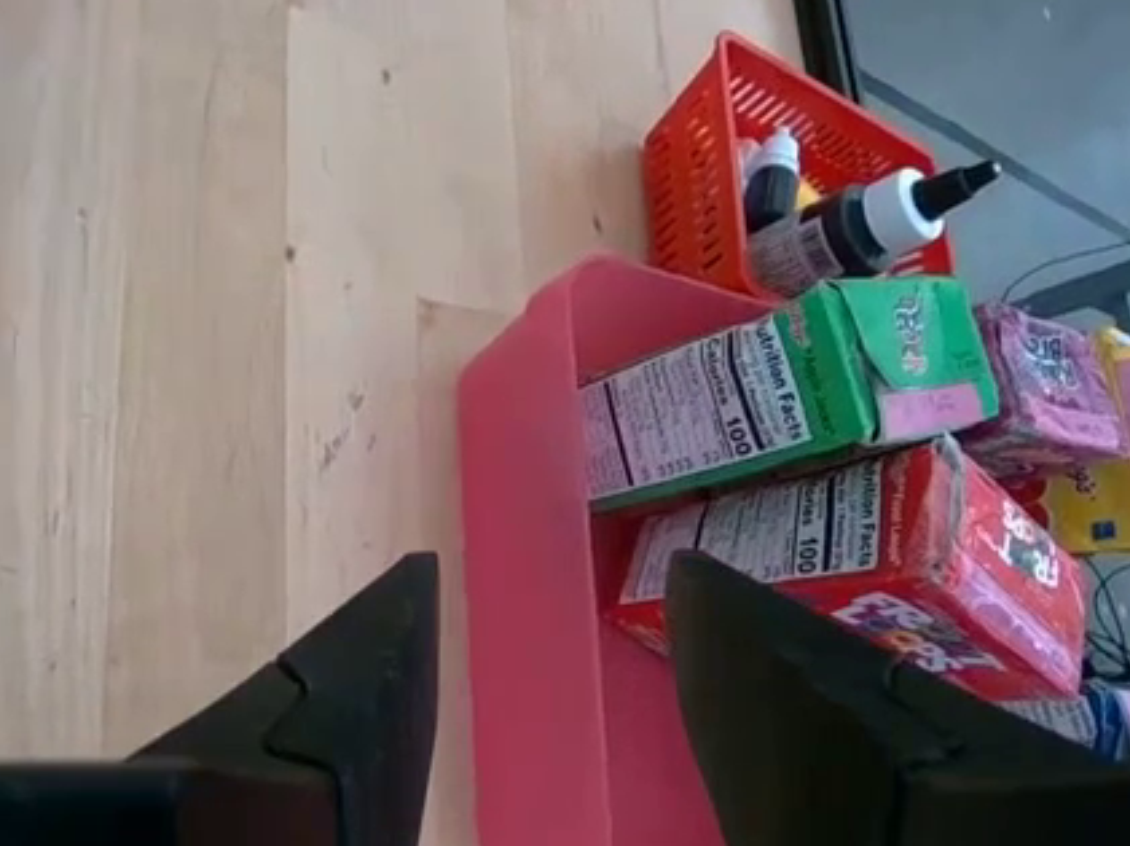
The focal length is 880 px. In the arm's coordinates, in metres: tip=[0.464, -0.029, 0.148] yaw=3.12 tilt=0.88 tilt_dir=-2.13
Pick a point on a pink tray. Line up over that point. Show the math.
Pink tray: pixel (530, 498)
Going straight down, the gripper lands at: (210, 677)
Error right in the image ≈ 0.072 m
Error up in the image ≈ 0.050 m
Image right, in the arm's axes = (cos(yaw), sin(yaw)) = (cos(3.12), sin(3.12)) = (-1.000, 0.022)
Image up, in the arm's axes = (-sin(yaw), cos(yaw)) = (-0.022, -1.000)
Move = error right × image right + error up × image up = 0.072 × (-1.000, 0.022) + 0.050 × (-0.022, -1.000) = (-0.073, -0.048) m
Target = tip + move = (0.464, -0.029) + (-0.073, -0.048) = (0.391, -0.077) m
Distance to move = √((-0.073)² + (-0.048)²) = 0.087 m
Already lined up (within 0.02 m)? 0.087 ≥ 0.02, so no
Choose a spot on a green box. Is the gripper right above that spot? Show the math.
Green box: pixel (798, 385)
Going straight down, the gripper lands at: (210, 677)
Error right in the image ≈ 0.109 m
Error up in the image ≈ 0.068 m
Image right, in the arm's axes = (cos(yaw), sin(yaw)) = (cos(3.12), sin(3.12)) = (-1.000, 0.022)
Image up, in the arm's axes = (-sin(yaw), cos(yaw)) = (-0.022, -1.000)
Move = error right × image right + error up × image up = 0.109 × (-1.000, 0.022) + 0.068 × (-0.022, -1.000) = (-0.110, -0.066) m
Target = tip + move = (0.464, -0.029) + (-0.110, -0.066) = (0.354, -0.095) m
Distance to move = √((-0.110)² + (-0.066)²) = 0.128 m
Lined up (within 0.02 m)? 0.128 ≥ 0.02, so no
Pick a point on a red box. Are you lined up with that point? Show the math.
Red box: pixel (889, 554)
Going straight down, the gripper lands at: (210, 677)
Error right in the image ≈ 0.135 m
Error up in the image ≈ 0.029 m
Image right, in the arm's axes = (cos(yaw), sin(yaw)) = (cos(3.12), sin(3.12)) = (-1.000, 0.022)
Image up, in the arm's axes = (-sin(yaw), cos(yaw)) = (-0.022, -1.000)
Move = error right × image right + error up × image up = 0.135 × (-1.000, 0.022) + 0.029 × (-0.022, -1.000) = (-0.136, -0.026) m
Target = tip + move = (0.464, -0.029) + (-0.136, -0.026) = (0.328, -0.055) m
Distance to move = √((-0.136)² + (-0.026)²) = 0.138 m
Lined up (within 0.02 m)? 0.138 ≥ 0.02, so no
